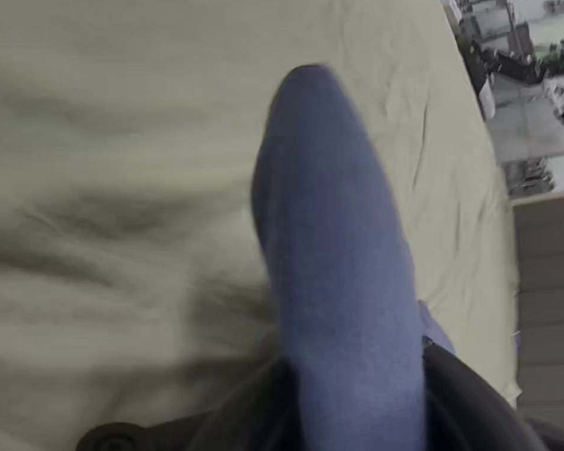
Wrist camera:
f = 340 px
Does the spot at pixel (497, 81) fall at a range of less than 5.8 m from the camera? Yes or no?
yes

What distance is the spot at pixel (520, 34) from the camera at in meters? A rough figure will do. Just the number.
2.65

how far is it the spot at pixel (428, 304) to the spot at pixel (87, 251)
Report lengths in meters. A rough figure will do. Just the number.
0.39

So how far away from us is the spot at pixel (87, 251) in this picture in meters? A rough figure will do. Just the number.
0.14

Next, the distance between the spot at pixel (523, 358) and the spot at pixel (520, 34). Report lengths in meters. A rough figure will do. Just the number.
3.57

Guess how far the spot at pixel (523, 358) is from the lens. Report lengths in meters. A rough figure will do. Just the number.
1.01

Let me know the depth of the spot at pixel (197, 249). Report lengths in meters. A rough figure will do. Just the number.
0.19

